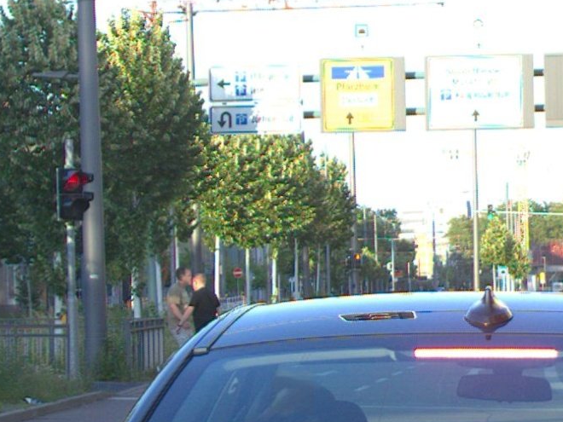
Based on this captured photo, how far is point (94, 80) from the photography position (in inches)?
2041

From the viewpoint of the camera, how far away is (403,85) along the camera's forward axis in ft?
247

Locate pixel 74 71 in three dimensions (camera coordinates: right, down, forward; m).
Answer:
(-3.61, -2.44, 51.62)

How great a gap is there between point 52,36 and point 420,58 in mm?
23745

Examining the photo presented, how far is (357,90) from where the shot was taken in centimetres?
7532

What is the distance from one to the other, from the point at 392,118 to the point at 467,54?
2511 mm

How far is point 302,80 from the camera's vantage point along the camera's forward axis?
75.5 meters

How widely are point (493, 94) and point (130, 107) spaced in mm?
24376

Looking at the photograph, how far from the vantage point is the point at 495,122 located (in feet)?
246

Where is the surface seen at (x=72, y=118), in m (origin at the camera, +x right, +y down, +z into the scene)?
(-3.70, -1.61, 52.15)

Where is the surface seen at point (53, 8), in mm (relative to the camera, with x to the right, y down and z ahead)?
(-4051, -3580, 52527)

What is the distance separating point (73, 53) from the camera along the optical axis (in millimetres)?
51900

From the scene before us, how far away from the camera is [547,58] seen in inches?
2948

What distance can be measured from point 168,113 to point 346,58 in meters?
13.3

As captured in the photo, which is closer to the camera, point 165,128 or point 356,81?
point 165,128

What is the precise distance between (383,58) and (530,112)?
4027mm

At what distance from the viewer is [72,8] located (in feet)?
172

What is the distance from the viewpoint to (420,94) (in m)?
75.2

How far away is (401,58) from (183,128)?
46.6ft
